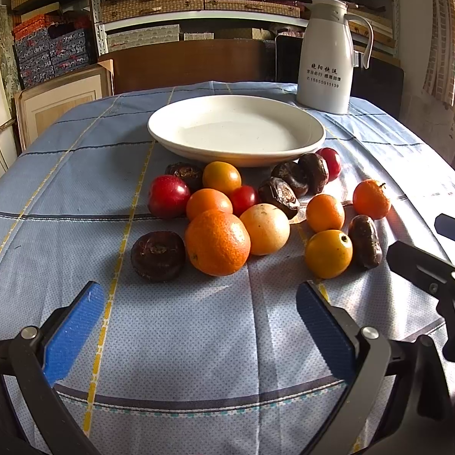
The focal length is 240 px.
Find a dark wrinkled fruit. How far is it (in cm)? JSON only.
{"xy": [159, 253], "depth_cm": 16.3}
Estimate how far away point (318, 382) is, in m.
0.102
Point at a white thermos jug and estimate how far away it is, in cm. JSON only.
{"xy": [327, 53], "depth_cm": 36.9}
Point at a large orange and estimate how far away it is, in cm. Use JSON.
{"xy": [216, 240], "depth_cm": 14.5}
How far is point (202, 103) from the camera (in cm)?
39.5
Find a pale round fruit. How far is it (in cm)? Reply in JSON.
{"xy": [267, 224], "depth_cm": 16.7}
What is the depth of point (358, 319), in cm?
12.8
